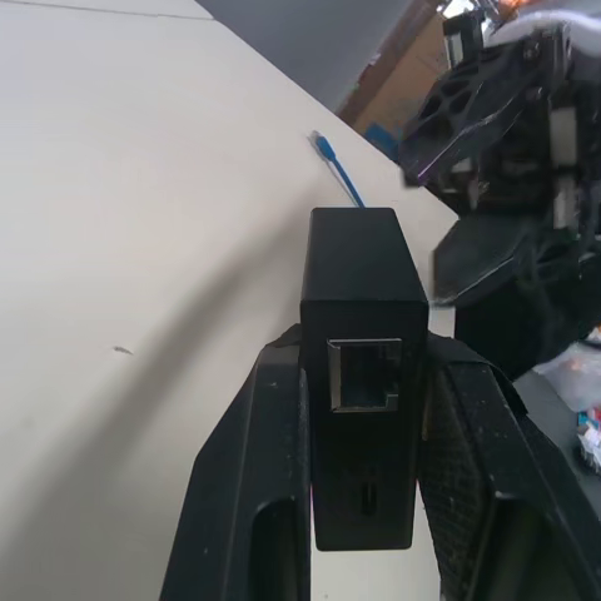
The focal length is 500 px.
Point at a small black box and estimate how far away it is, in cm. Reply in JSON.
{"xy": [363, 301], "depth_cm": 7.4}
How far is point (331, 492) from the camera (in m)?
0.09
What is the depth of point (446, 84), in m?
0.14
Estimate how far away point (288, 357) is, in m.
0.08
